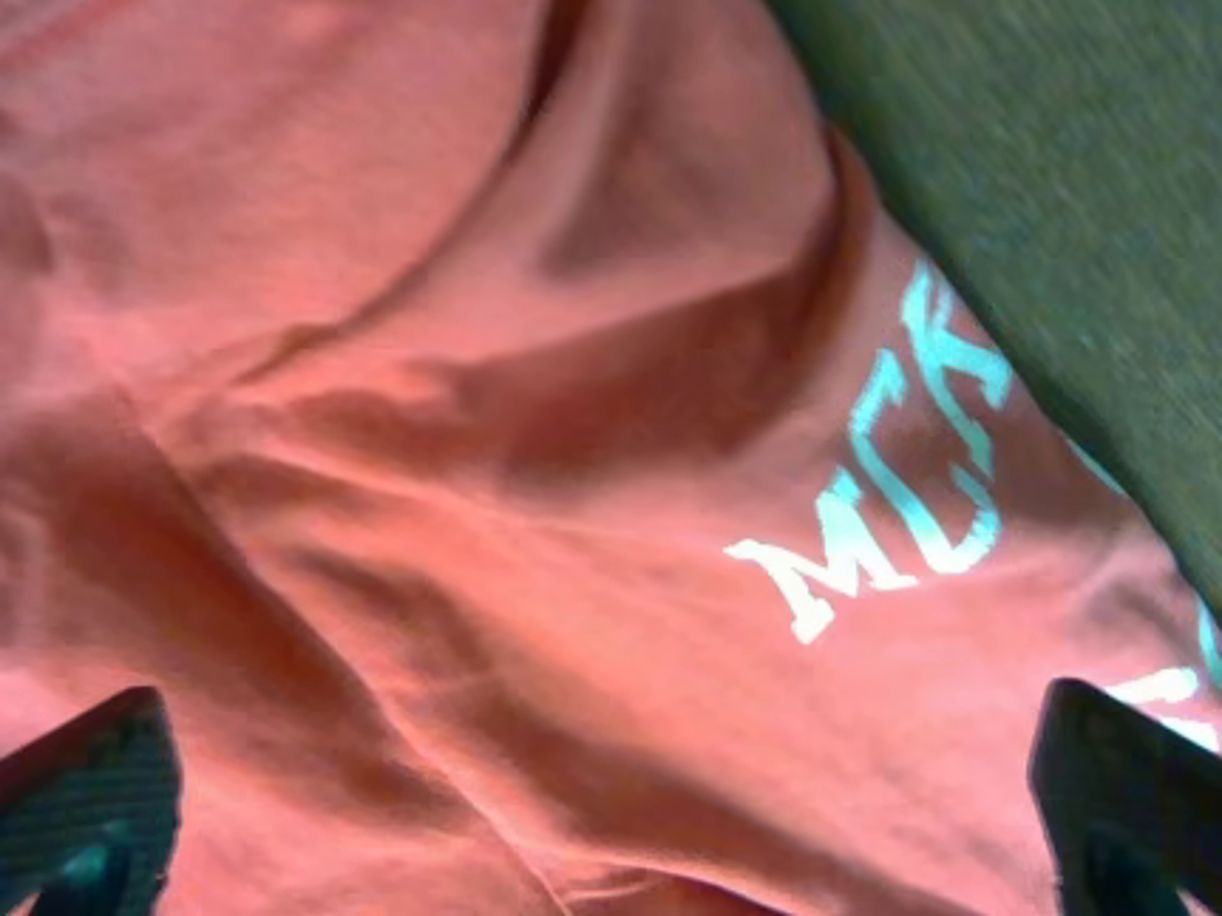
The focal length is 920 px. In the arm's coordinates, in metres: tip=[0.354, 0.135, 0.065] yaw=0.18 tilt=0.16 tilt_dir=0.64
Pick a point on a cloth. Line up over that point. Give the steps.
Cloth: at (412, 381)
Where the gripper would land: (547, 444)
Error right in the image ≈ -0.023 m
Error up in the image ≈ 0.012 m
Image right, in the arm's axes = (cos(yaw), sin(yaw)) = (cos(0.18), sin(0.18)) = (0.984, 0.179)
Image up, in the arm's axes = (-sin(yaw), cos(yaw)) = (-0.179, 0.984)
Move = error right * image right + error up * image up = -0.023 * (0.984, 0.179) + 0.012 * (-0.179, 0.984) = (-0.025, 0.008) m
Goal = tip + move = (0.354, 0.135) + (-0.025, 0.008) = (0.329, 0.143) m
Distance to move = sqrt((-0.025)^2 + 0.008^2) = 0.026 m
Lined up already (within 0.02 m)? 0.026 >= 0.02, so no
